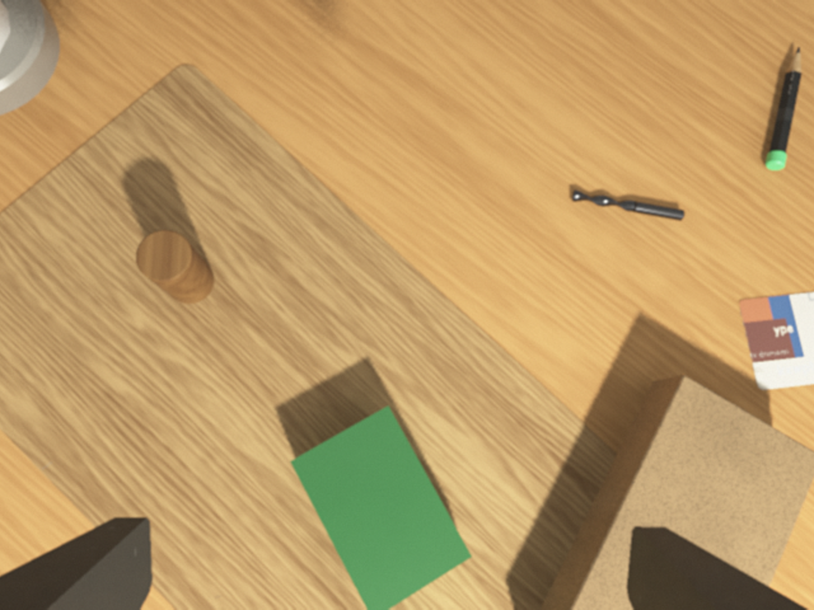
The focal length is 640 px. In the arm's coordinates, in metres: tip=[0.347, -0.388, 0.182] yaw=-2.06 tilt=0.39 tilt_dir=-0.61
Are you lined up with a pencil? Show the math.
Pencil: at (785, 115)
Where the gripper would land: (376, 494)
Error right in the image ≈ 0.249 m
Error up in the image ≈ 0.232 m
Image right, in the arm's axes = (cos(yaw), sin(yaw)) = (cos(-2.06), sin(-2.06)) = (-0.470, -0.883)
Image up, in the arm's axes = (-sin(yaw), cos(yaw)) = (0.883, -0.470)
Move = error right · image right + error up · image up = 0.249 · (-0.470, -0.883) + 0.232 · (0.883, -0.470) = (0.088, -0.329) m
Goal = tip + move = (0.347, -0.388) + (0.088, -0.329) = (0.435, -0.717) m
Length of the move = √(0.088² + (-0.329)²) = 0.341 m
Lined up (within 0.02 m)? 0.341 ≥ 0.02, so no
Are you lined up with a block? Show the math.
Block: at (380, 511)
Where the gripper would land: (376, 494)
Error right in the image ≈ 0.002 m
Error up in the image ≈ -0.008 m
Image right, in the arm's axes = (cos(yaw), sin(yaw)) = (cos(-2.06), sin(-2.06)) = (-0.470, -0.883)
Image up, in the arm's axes = (-sin(yaw), cos(yaw)) = (0.883, -0.470)
Move = error right · image right + error up · image up = 0.002 · (-0.470, -0.883) + (-0.008) · (0.883, -0.470) = (-0.008, 0.002) m
Goal = tip + move = (0.347, -0.388) + (-0.008, 0.002) = (0.339, -0.386) m
Length of the move = √((-0.008)² + 0.002²) = 0.008 m
Lined up (within 0.02 m)? 0.008 < 0.02, so yes
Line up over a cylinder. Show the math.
Cylinder: at (174, 266)
Where the gripper would land: (376, 494)
Error right in the image ≈ -0.102 m
Error up in the image ≈ 0.106 m
Image right, in the arm's axes = (cos(yaw), sin(yaw)) = (cos(-2.06), sin(-2.06)) = (-0.470, -0.883)
Image up, in the arm's axes = (-sin(yaw), cos(yaw)) = (0.883, -0.470)
Move = error right · image right + error up · image up = -0.102 · (-0.470, -0.883) + 0.106 · (0.883, -0.470) = (0.142, 0.040) m
Goal = tip + move = (0.347, -0.388) + (0.142, 0.040) = (0.489, -0.348) m
Length of the move = √(0.142² + 0.040²) = 0.148 m
Lined up to begin with (within 0.02 m)? 0.148 ≥ 0.02, so no
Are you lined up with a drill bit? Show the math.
Drill bit: at (631, 206)
Where the gripper would land: (376, 494)
Error right in the image ≈ 0.148 m
Error up in the image ≈ 0.168 m
Image right, in the arm's axes = (cos(yaw), sin(yaw)) = (cos(-2.06), sin(-2.06)) = (-0.470, -0.883)
Image up, in the arm's axes = (-sin(yaw), cos(yaw)) = (0.883, -0.470)
Move = error right · image right + error up · image up = 0.148 · (-0.470, -0.883) + 0.168 · (0.883, -0.470) = (0.079, -0.210) m
Goal = tip + move = (0.347, -0.388) + (0.079, -0.210) = (0.426, -0.598) m
Length of the move = √(0.079² + (-0.210)²) = 0.224 m
Lined up (within 0.02 m)? 0.224 ≥ 0.02, so no
